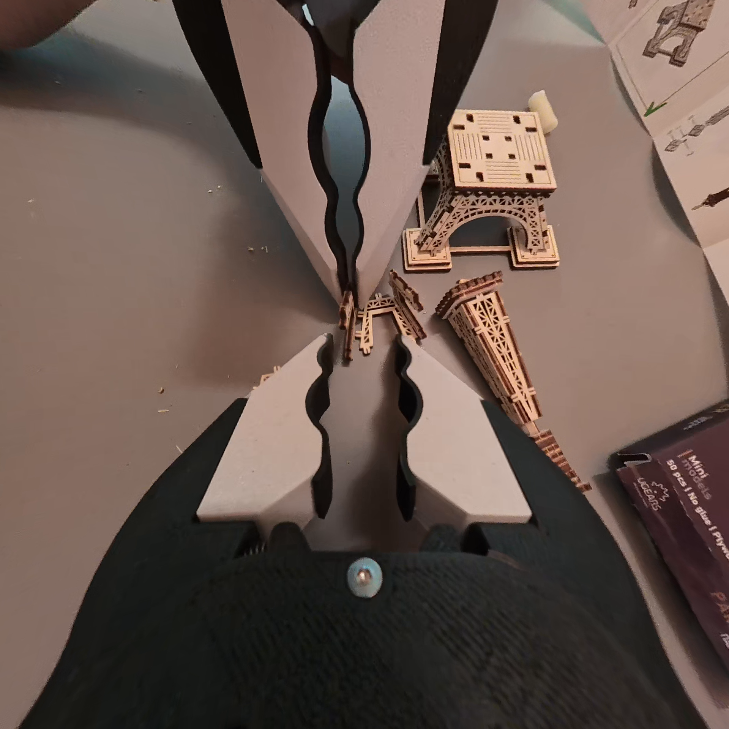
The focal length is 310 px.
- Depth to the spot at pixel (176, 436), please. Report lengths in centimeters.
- 14.2 centimeters
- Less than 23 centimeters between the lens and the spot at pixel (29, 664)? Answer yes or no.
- yes
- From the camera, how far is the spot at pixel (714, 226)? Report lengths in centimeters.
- 16.6 centimeters
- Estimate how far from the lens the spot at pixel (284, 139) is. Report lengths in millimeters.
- 104 millimeters
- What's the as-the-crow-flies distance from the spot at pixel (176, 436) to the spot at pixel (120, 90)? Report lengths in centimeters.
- 23.1 centimeters
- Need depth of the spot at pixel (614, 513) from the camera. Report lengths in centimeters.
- 13.5 centimeters
